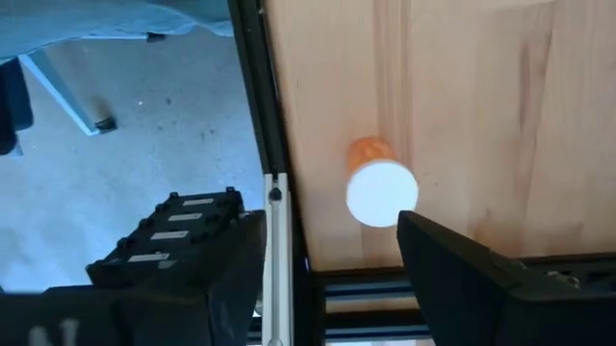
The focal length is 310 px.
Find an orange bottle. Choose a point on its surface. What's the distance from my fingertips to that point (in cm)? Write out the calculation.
Where the fingertips would meet: at (338, 224), depth ~ 10.9 cm
Orange bottle: at (377, 183), depth ~ 19.5 cm
Ahead = object depth - fingertip depth = 19.5 - 10.9 = 8.6 cm
Right of the fingertips ~ 3.3 cm
Down from the fingertips ~ -1.1 cm
Distance = sqrt(ahead**2 + right**2 + down**2) = sqrt(8.6**2 + 3.3**2 + (-1.1)**2) = 9.3 cm
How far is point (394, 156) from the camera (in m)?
0.227
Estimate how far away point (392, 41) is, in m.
0.226
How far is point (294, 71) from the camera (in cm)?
24.2
